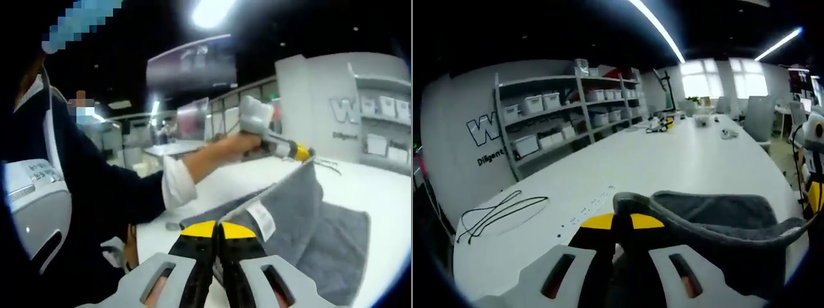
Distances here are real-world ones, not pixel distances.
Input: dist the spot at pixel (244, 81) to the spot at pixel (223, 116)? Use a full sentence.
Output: The spot at pixel (244, 81) and the spot at pixel (223, 116) sit about 184 centimeters from each other.
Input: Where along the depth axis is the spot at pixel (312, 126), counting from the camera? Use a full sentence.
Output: From the viewpoint of this photo, the spot at pixel (312, 126) is 225 centimeters away.
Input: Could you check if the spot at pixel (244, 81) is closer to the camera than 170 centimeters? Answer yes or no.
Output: No
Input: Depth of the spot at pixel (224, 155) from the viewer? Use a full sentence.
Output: The camera sees the spot at pixel (224, 155) at a depth of 30 centimeters.
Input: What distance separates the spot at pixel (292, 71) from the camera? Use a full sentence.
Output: In this image, the depth of the spot at pixel (292, 71) is roughly 221 centimeters.
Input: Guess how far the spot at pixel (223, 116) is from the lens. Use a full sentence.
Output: The camera sees the spot at pixel (223, 116) at a depth of 555 centimeters.
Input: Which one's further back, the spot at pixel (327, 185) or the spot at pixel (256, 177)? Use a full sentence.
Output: Of the spot at pixel (327, 185) and the spot at pixel (256, 177), the one sitting further away is the spot at pixel (256, 177).
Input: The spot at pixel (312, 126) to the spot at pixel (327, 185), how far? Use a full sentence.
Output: In the real scene, the spot at pixel (312, 126) and the spot at pixel (327, 185) are separated by 258 centimeters, point to point.
